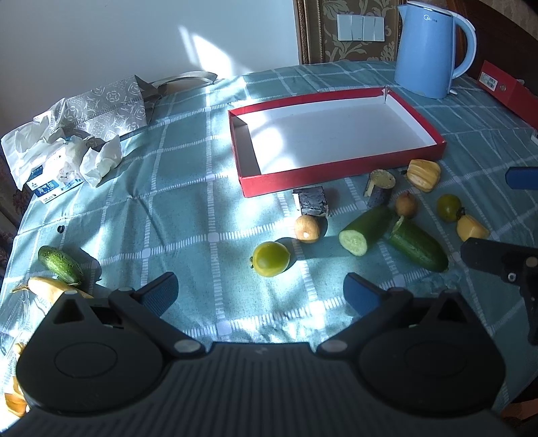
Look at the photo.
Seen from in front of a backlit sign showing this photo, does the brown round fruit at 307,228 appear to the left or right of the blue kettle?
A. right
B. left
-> B.
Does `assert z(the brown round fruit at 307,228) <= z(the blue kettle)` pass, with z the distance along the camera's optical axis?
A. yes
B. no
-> A.
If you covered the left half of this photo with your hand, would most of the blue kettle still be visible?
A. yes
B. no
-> A.
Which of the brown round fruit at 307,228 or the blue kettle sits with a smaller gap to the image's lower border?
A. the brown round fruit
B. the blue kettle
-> A.
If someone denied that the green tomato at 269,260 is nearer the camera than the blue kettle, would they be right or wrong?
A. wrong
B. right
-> A.
